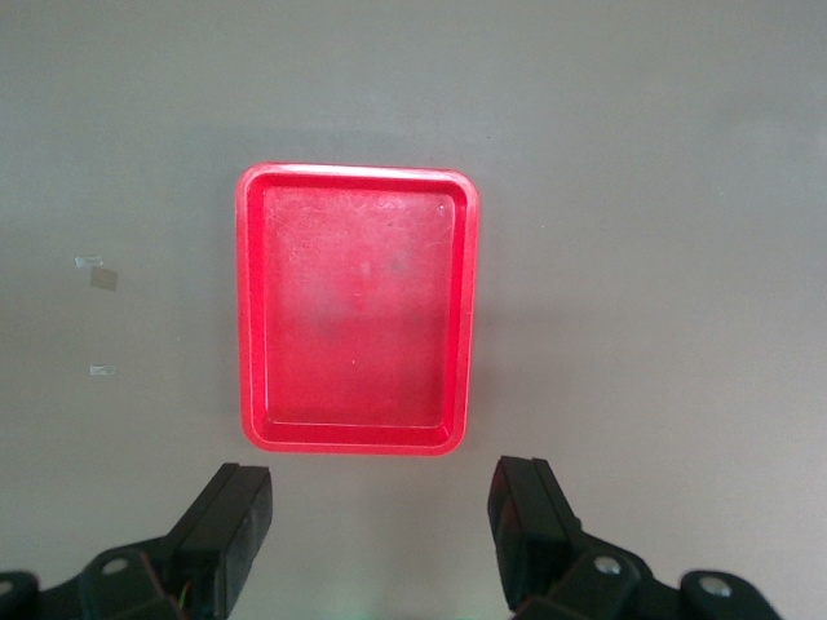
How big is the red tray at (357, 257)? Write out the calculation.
True size ≈ 32.8 cm
Edges: (346, 452), (358, 167)
Size in pixels = √((358 - 346)² + (452 - 167)²) = 285 px
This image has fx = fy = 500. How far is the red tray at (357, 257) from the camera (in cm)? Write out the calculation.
Depth = focal length · true size / size in pixels = 500 · 32.8 / 285 = 57.5 cm
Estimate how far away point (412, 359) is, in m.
0.60
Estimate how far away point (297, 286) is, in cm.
58.3
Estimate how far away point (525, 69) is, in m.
0.55
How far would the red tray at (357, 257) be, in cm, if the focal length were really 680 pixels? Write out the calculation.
Depth = focal length · true size / size in pixels = 680 · 32.8 / 285 = 78.3 cm
